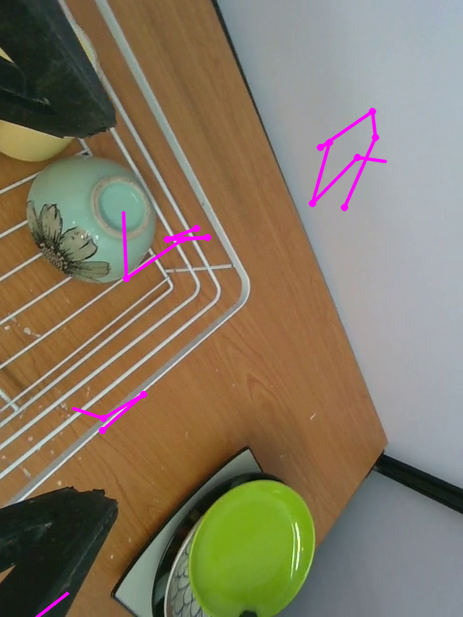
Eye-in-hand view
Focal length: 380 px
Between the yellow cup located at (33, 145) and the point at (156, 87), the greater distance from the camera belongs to the point at (156, 87).
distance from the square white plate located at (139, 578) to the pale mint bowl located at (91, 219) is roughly 38.4 cm
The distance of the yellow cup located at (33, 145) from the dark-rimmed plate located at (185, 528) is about 41.5 cm.
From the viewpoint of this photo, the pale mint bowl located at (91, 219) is 30.8 cm away.
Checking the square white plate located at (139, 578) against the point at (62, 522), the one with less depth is the point at (62, 522).
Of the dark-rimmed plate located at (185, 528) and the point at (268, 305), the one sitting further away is the point at (268, 305).
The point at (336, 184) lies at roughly 46.7 cm from the camera.
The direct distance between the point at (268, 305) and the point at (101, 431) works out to 25.9 cm.
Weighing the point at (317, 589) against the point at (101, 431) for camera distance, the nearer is the point at (101, 431).
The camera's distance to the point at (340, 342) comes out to 61.3 cm.
